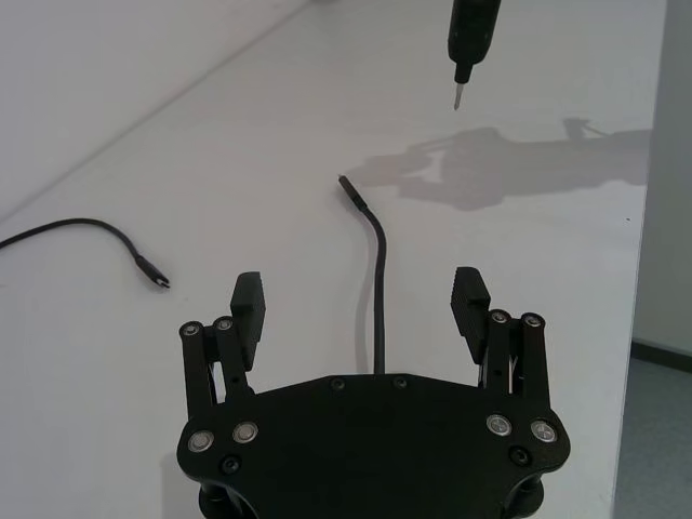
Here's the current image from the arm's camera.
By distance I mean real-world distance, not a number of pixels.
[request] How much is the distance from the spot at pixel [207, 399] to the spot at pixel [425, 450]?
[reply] 65 mm
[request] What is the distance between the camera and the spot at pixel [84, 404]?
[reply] 221 mm
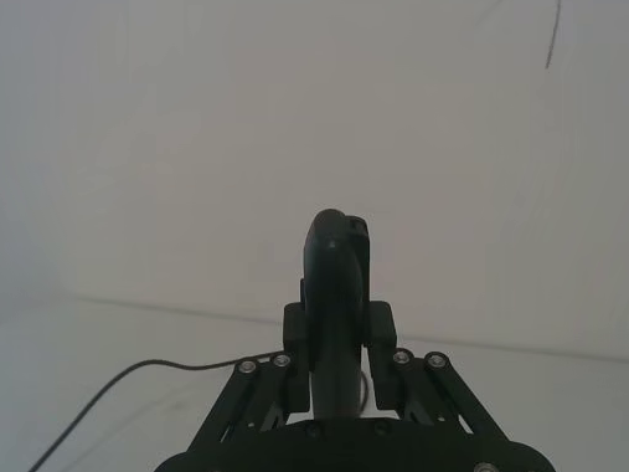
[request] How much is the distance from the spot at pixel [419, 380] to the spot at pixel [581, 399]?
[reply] 416 mm
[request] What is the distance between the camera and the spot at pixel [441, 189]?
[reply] 531 mm
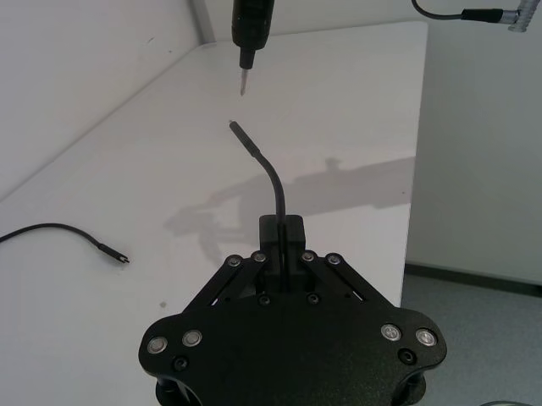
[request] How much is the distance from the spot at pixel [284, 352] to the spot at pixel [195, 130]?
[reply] 427 mm
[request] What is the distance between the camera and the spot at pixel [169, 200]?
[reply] 363 mm
